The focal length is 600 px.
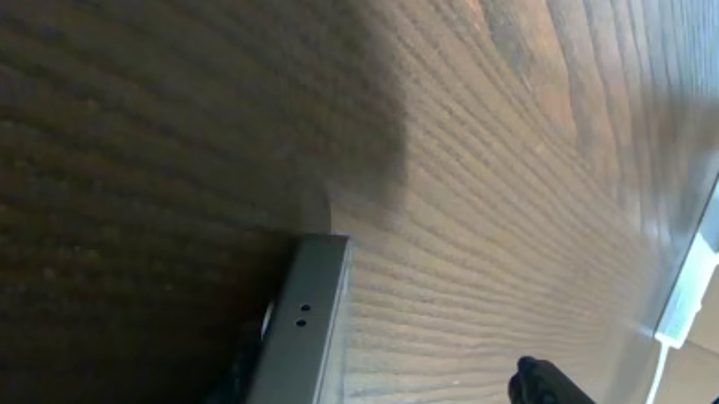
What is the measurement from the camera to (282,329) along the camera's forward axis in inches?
3.22

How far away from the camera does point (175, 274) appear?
82mm

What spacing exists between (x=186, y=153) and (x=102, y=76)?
1.5 centimetres

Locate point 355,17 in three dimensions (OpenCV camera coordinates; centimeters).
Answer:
(0.0, -2.8, 9.1)

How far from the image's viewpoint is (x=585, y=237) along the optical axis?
247 millimetres

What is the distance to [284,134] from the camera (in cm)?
8.8

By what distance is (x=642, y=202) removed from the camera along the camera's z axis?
321 millimetres

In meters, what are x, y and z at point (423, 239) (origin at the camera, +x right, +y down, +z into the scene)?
(0.015, 0.008, 0.133)

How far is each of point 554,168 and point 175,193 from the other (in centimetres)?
13.9

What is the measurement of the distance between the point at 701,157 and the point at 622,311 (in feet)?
0.497

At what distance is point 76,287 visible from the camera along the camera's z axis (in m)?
0.071

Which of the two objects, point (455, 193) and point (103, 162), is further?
point (455, 193)

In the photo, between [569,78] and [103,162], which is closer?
[103,162]

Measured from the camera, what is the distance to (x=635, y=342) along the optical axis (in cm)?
50.5

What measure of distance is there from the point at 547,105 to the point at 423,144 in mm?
61

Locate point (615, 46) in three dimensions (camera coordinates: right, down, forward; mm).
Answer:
(85, -52, 192)

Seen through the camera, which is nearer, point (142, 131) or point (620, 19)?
point (142, 131)

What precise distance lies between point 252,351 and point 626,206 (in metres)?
0.246

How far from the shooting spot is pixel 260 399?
2.81 inches

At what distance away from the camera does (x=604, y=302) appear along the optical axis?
32.8 cm

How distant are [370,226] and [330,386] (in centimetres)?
4.0

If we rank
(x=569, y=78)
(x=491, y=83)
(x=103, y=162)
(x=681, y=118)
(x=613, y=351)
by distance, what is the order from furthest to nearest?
(x=613, y=351) > (x=681, y=118) > (x=569, y=78) > (x=491, y=83) > (x=103, y=162)

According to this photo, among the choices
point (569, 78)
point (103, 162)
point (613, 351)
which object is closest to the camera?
point (103, 162)
